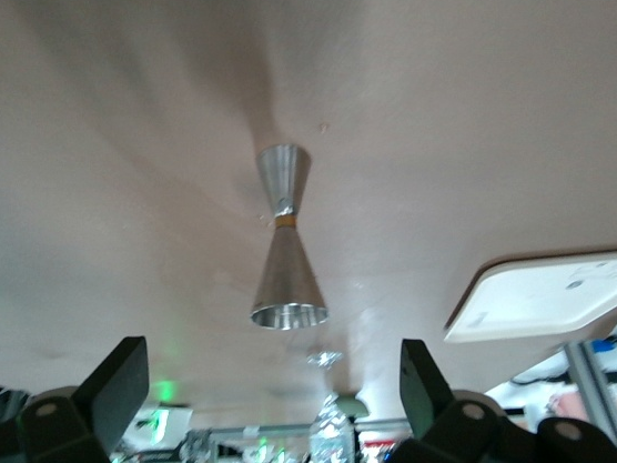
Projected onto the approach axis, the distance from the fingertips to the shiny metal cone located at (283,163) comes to 0.147 m.
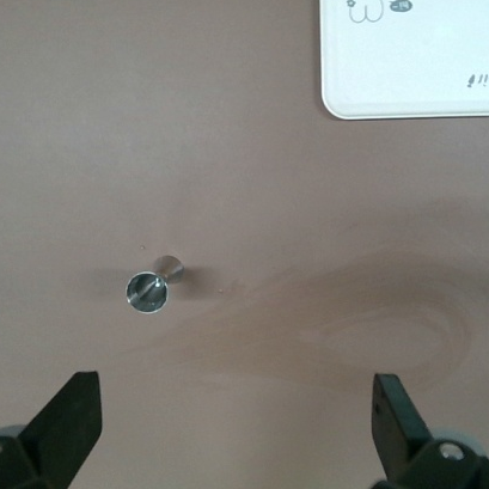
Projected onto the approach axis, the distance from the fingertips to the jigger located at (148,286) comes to 0.360 m.
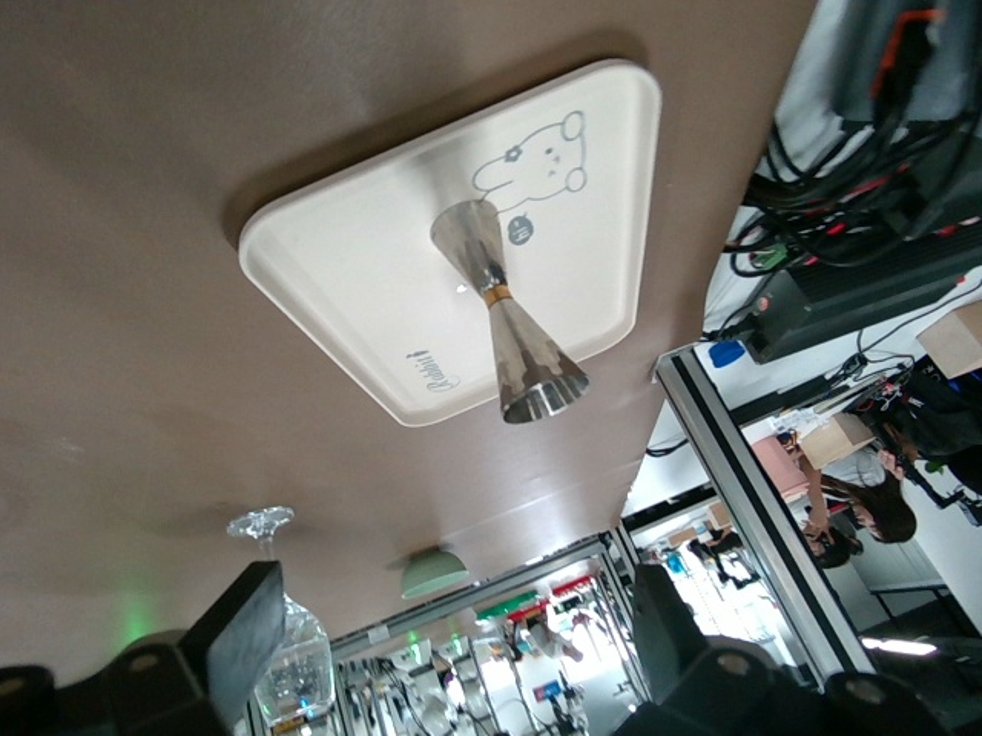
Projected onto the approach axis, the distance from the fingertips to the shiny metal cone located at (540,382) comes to 0.115 m.
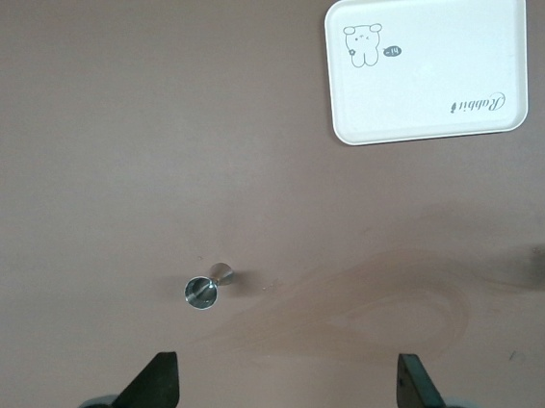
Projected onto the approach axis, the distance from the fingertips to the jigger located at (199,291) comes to 0.363 m.
